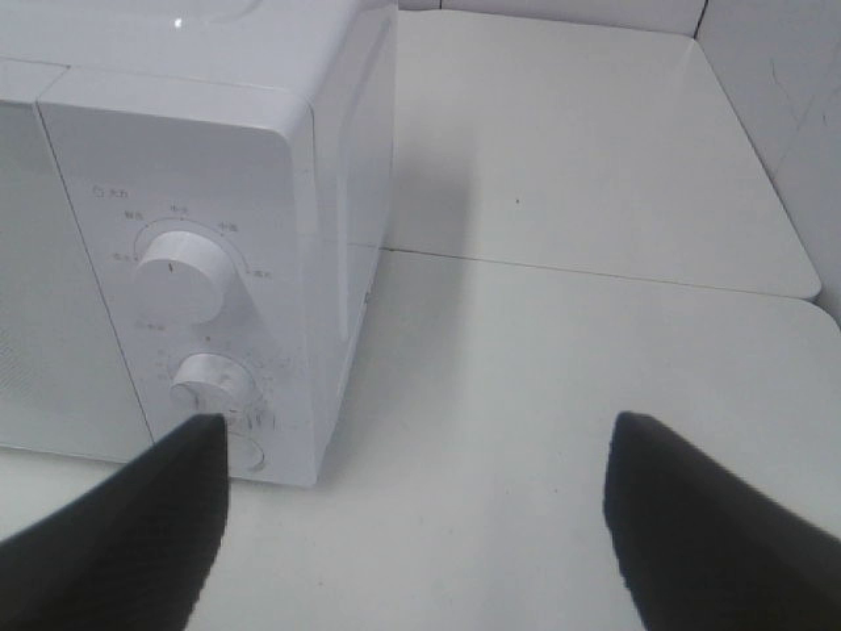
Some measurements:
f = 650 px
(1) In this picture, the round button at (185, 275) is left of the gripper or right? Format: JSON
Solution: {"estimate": "left"}
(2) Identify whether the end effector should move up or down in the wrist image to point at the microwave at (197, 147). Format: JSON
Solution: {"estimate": "up"}
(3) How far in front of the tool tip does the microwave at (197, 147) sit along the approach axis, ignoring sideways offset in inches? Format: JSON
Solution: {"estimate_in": 5.7}
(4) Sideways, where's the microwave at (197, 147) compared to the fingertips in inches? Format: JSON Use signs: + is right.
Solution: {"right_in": -3.1}
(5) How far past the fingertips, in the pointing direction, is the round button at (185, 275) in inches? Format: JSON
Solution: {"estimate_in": 5.7}
